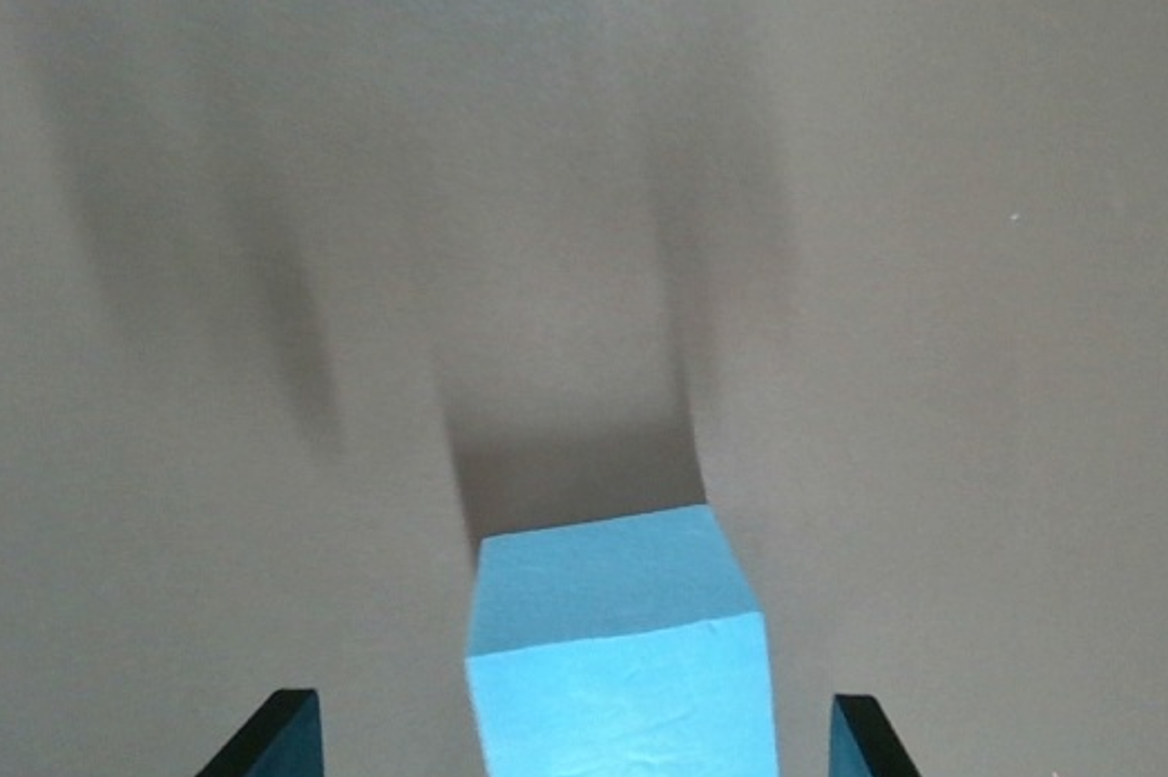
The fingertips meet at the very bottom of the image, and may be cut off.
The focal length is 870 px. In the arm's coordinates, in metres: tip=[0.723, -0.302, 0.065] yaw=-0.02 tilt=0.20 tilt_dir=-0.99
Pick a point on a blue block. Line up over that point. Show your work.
Blue block: at (619, 684)
Spot straight below the gripper: (573, 713)
Gap right in the picture ~ 0.009 m
Gap up in the picture ~ 0.006 m
Picture right, in the arm's axes = (cos(yaw), sin(yaw)) = (cos(-0.02), sin(-0.02)) = (1.000, -0.020)
Picture up, in the arm's axes = (-sin(yaw), cos(yaw)) = (0.020, 1.000)
Move = gap right * picture right + gap up * picture up = 0.009 * (1.000, -0.020) + 0.006 * (0.020, 1.000) = (0.009, 0.006) m
Goal = tip + move = (0.723, -0.302) + (0.009, 0.006) = (0.732, -0.296) m
Distance to move = sqrt(0.009**2 + 0.006**2) = 0.011 m
Lined up to begin with (within 0.02 m)? 0.011 < 0.02, so yes
